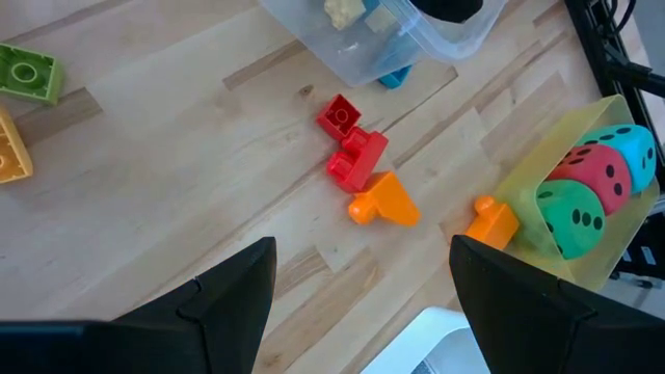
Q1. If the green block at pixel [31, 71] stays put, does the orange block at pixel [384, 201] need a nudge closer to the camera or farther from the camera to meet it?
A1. closer

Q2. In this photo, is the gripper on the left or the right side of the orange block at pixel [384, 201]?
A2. left

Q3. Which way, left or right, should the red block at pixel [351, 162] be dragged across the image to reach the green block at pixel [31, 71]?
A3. left

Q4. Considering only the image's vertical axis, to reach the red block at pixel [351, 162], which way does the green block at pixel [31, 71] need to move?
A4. down

